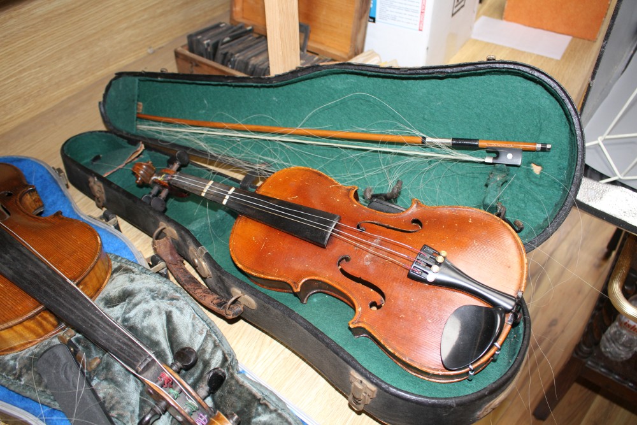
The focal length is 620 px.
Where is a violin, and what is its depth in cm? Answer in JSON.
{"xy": [378, 264], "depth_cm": 84.4}
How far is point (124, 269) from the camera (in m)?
0.981
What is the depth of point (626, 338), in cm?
97.6
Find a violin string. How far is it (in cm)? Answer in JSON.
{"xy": [306, 222], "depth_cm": 88.9}
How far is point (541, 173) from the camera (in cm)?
90.9
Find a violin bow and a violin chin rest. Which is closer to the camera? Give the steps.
Violin bow: at (497, 148), depth ≈ 90.8 cm
Violin chin rest: at (469, 334), depth ≈ 76.0 cm
Compare the depths: 76.0 < 90.8
Closer to the camera: violin chin rest
